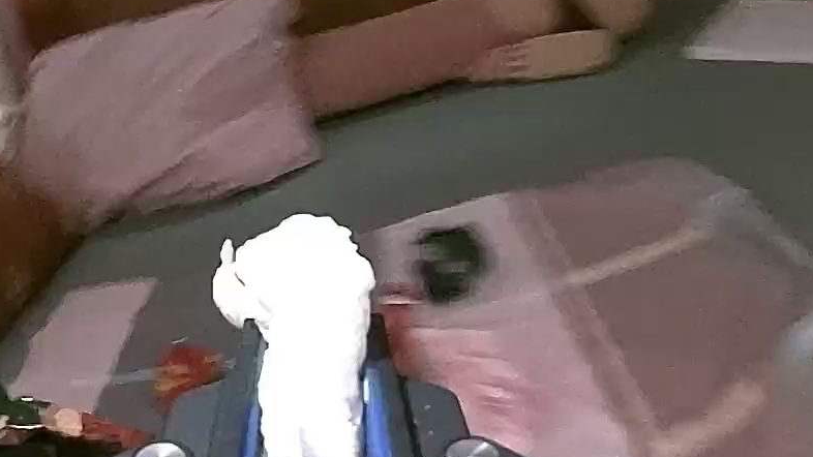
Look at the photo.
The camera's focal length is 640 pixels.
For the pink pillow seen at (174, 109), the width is 48.8cm.
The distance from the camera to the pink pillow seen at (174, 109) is 99.1cm.
